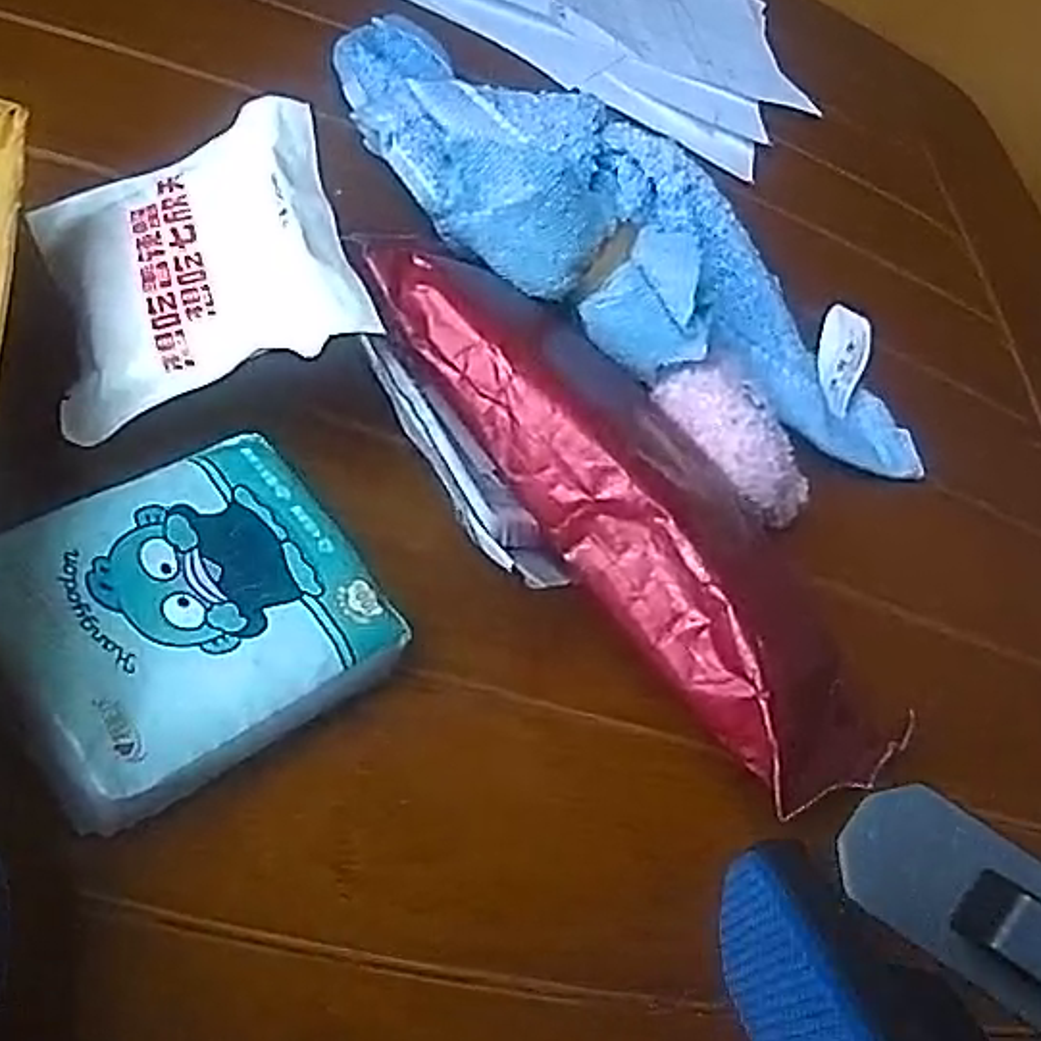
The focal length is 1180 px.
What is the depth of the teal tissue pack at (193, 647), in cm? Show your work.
Actual span: about 5.6 cm
Endpoints: (101, 492), (255, 750)
Span in pixels = sqrt((255 - 101)^2 + (750 - 492)^2) = 300 px
Distance from the camera = focal length * actual span / span in pixels = 1180 * 5.6 / 300 = 22.0 cm
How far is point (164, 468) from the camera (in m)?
0.232
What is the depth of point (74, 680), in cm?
19.7
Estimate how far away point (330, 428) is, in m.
0.281
